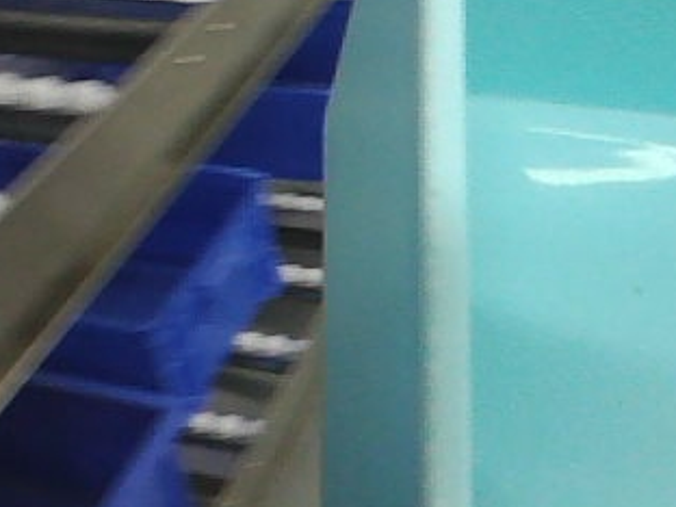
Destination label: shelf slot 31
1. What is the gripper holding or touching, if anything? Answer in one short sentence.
No gripper can be seen holding or touching anything in this view.
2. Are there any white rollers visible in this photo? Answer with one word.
Yes
3. What distance separates the spot at pixel column 414, row 393 from the point located at column 432, row 265, in inches?
That's roughly 0.5 inches.
4. If I'm looking through this camera, how far away is the spot at pixel column 395, row 31, in inches?
The depth is 5.7 inches.
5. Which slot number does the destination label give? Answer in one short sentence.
The label gives shelf slot 31.
6. Which is more close to camera, the spot at pixel column 386, row 157 or the point located at column 432, row 265?
That would be the point located at column 432, row 265.
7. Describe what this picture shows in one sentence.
Blue plastic bins sit on a rack with rows of white rollers and a slanted grey metal bar, next to a large, shiny turquoise surface with a pale edge.
